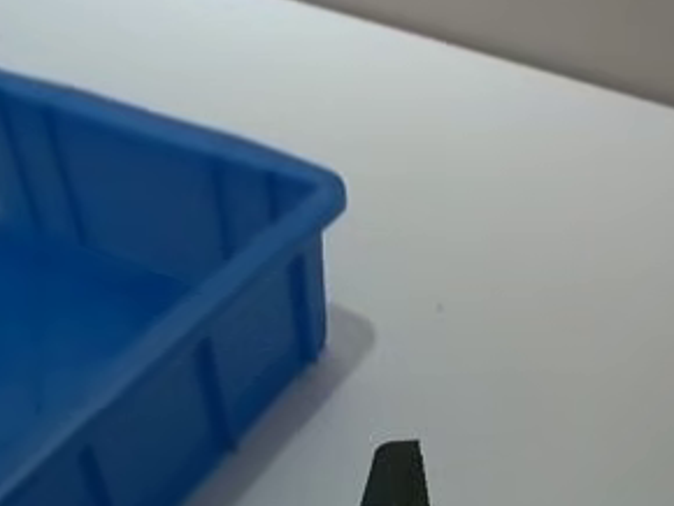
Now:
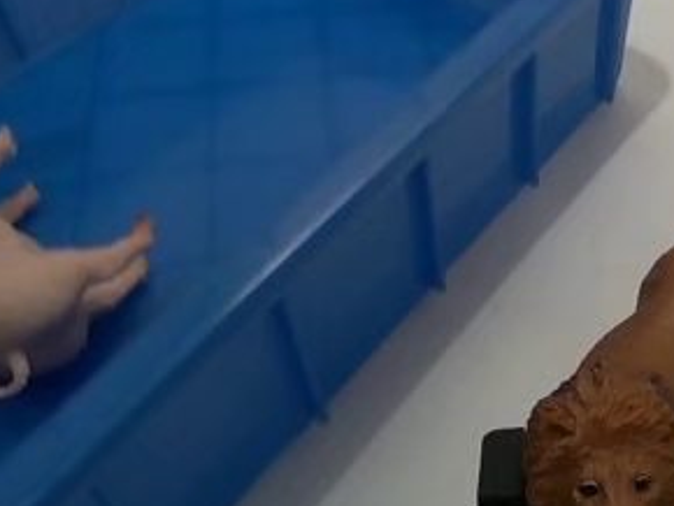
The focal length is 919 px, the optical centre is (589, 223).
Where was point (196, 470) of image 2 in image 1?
out of view
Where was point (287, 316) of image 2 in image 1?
out of view
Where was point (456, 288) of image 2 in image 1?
out of view
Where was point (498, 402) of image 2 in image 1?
out of view
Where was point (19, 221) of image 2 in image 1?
out of view
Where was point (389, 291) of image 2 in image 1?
out of view
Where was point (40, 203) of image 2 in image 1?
out of view
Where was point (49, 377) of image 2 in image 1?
out of view
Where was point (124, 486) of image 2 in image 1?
out of view
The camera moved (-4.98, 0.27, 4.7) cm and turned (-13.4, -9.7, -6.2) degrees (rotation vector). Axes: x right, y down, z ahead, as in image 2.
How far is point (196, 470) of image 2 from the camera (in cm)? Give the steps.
Match in image 1: out of view, so can't triangulate
Estimated depth ≈ 18.3 cm
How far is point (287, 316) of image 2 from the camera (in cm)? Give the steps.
Match in image 1: out of view, so can't triangulate
Estimated depth ≈ 18.4 cm
